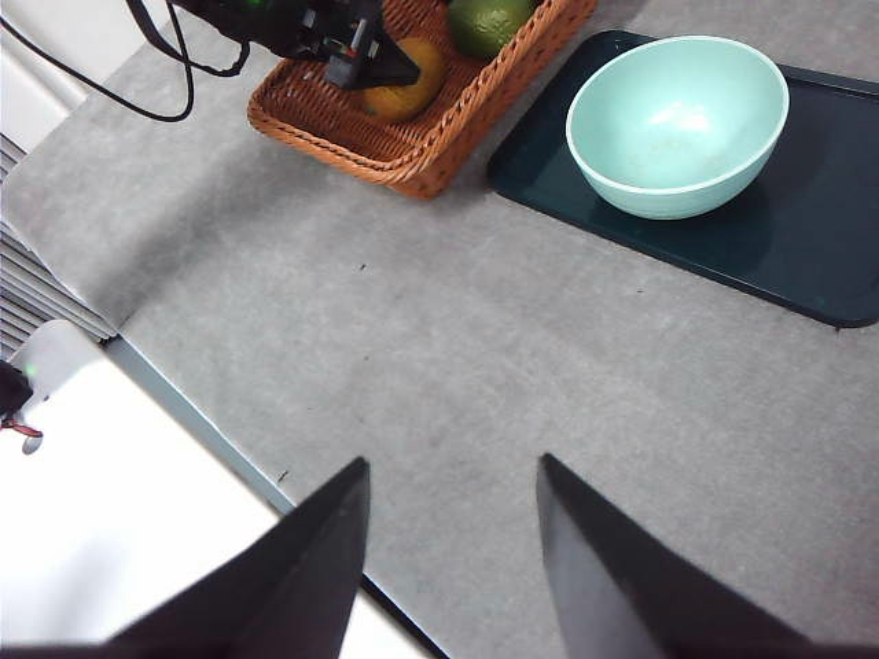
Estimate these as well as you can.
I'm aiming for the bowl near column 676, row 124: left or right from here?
Right, that's it.
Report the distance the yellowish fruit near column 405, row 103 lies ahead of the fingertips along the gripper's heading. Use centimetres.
Close to 39.3 cm.
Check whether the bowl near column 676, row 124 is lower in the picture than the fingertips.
No.
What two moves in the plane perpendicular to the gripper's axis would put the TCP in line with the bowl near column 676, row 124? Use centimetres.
It's 14.8 cm right and 4.9 cm up.
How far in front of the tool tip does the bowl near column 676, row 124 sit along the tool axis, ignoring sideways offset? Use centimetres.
Roughly 32.4 cm.
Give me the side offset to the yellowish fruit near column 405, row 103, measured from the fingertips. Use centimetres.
Roughly 3.4 cm left for the yellowish fruit near column 405, row 103.
